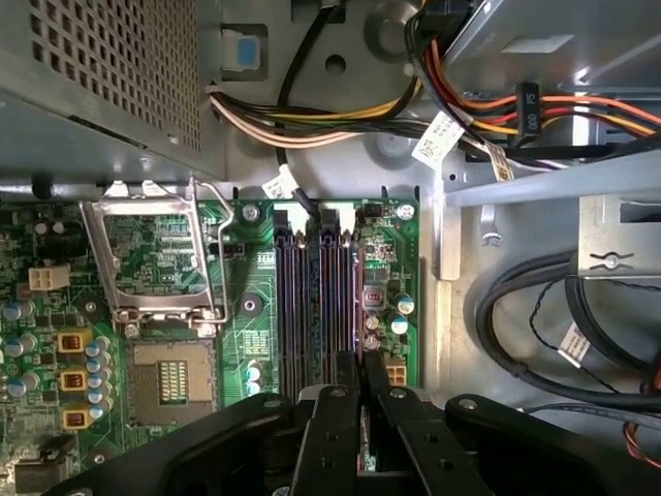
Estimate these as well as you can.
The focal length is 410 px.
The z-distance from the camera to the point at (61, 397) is 19.2 centimetres.
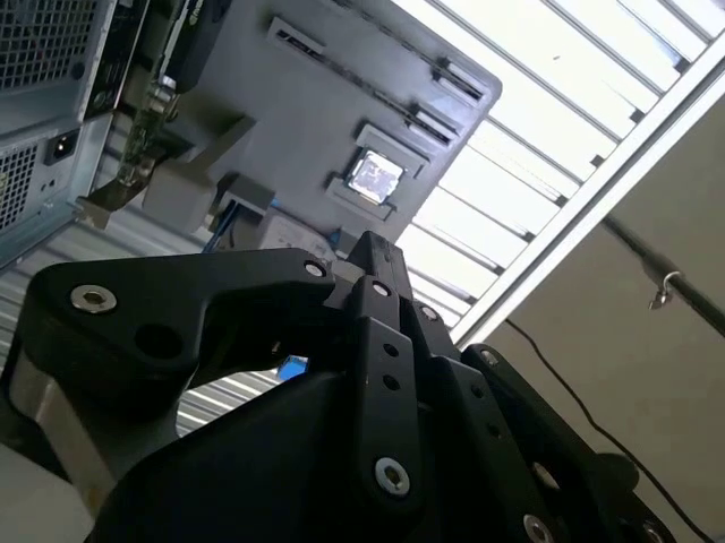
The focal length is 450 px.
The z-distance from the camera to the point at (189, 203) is 22.1 centimetres.
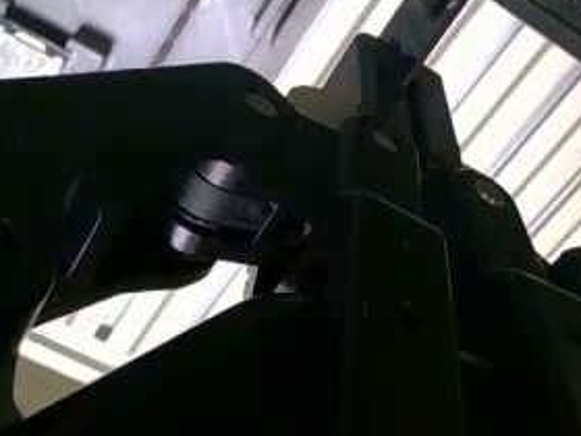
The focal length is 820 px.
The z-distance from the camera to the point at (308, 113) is 12.2 centimetres.
